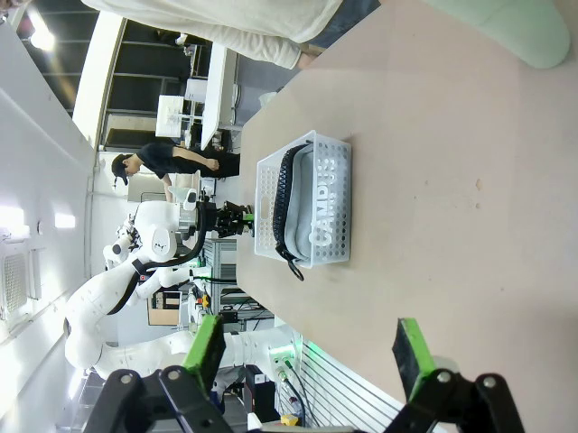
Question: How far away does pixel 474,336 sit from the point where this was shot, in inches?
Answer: 11.9 inches

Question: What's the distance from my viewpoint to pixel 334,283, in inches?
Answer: 25.9 inches

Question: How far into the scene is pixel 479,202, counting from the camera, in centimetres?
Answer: 29.8 centimetres

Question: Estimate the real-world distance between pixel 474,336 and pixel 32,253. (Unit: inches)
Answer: 173.5 inches

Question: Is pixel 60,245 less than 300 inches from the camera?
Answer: yes

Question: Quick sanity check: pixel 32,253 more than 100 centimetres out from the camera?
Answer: yes

